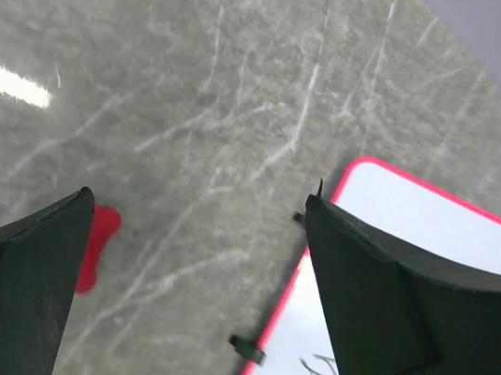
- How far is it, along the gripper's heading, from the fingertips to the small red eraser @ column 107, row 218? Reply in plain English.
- About 0.068 m, forward only.
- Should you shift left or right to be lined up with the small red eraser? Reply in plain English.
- Left, that's it.
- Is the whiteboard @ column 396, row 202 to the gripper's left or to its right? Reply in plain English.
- For the whiteboard, it's right.
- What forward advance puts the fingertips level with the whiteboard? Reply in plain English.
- Approximately 0.139 m.
